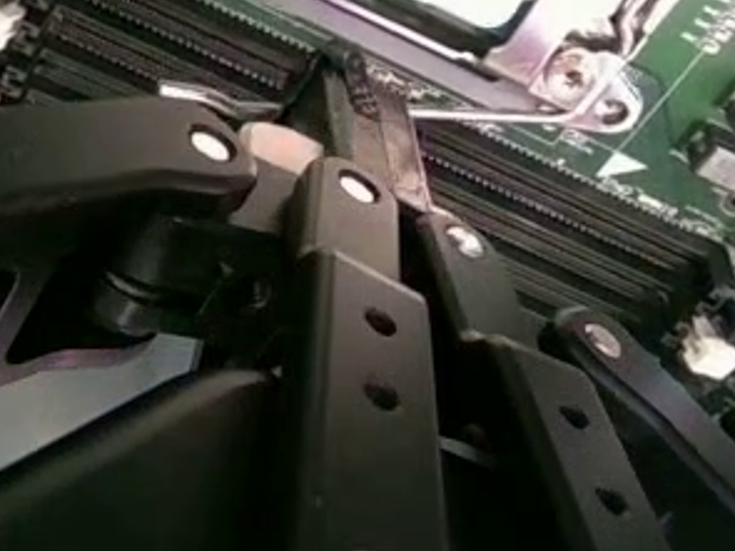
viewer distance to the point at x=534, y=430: 95 mm
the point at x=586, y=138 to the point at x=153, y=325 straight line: 103 mm
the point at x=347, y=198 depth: 119 mm
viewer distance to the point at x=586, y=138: 187 mm
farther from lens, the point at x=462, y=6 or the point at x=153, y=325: The point at x=462, y=6
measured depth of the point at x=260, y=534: 74 mm
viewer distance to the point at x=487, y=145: 188 mm
